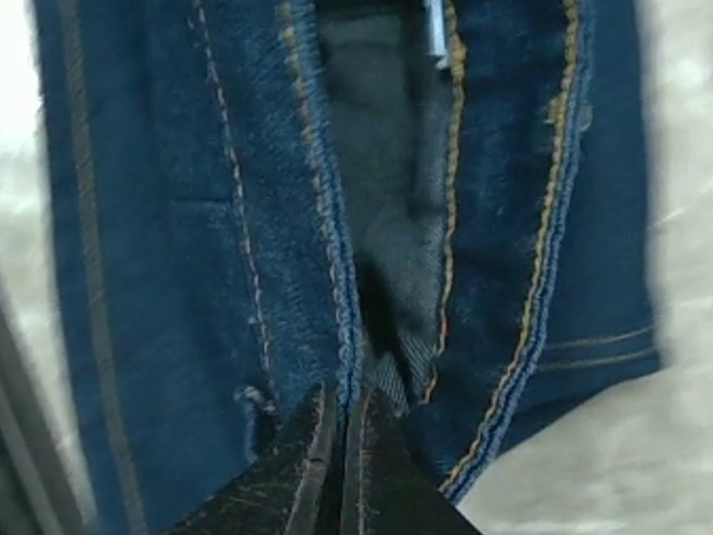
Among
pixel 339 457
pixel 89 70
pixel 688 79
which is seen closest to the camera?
pixel 339 457

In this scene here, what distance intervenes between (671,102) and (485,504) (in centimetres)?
15.7

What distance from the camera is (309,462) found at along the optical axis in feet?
0.34

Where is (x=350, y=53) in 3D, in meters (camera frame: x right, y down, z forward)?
(-0.002, -0.072, 0.285)

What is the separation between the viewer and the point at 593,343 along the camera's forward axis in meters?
0.27

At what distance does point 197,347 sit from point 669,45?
0.19 metres

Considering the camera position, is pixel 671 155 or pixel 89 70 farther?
pixel 671 155

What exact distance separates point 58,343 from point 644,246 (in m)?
0.20

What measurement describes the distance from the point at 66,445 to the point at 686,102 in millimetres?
243

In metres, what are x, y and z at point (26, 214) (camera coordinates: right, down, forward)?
(-0.106, -0.017, 0.270)

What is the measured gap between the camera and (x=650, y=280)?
280 millimetres

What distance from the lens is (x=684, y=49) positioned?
0.29 metres

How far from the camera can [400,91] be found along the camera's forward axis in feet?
0.93

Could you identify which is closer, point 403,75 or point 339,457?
point 339,457

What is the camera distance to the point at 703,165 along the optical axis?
29.4cm

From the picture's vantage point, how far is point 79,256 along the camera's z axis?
0.27 m

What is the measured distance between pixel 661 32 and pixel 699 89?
0.080ft

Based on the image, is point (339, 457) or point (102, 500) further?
point (102, 500)

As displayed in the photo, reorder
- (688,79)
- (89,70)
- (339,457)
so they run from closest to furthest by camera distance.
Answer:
(339,457)
(89,70)
(688,79)

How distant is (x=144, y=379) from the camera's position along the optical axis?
277mm

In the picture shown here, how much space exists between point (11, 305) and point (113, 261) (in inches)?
1.42

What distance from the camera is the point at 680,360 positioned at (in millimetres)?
298

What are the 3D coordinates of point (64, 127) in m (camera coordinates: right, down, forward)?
(-0.092, -0.044, 0.266)
